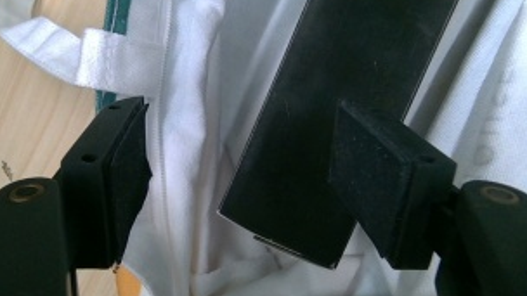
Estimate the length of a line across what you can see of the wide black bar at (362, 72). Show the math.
Actual span ≈ 4.7 cm
Opposite edges: (292, 40), (412, 95)
Span in the image = sqrt((412 - 292)^2 + (95 - 40)^2) = 132 px
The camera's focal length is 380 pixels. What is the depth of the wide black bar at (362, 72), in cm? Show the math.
Depth = focal length * actual span / span in the image = 380 * 4.7 / 132 = 13.5 cm
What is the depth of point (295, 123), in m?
0.14
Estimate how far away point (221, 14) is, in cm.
17.8
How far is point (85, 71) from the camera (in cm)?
14.7
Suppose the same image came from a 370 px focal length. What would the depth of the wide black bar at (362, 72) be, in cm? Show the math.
Depth = focal length * actual span / span in the image = 370 * 4.7 / 132 = 13.2 cm
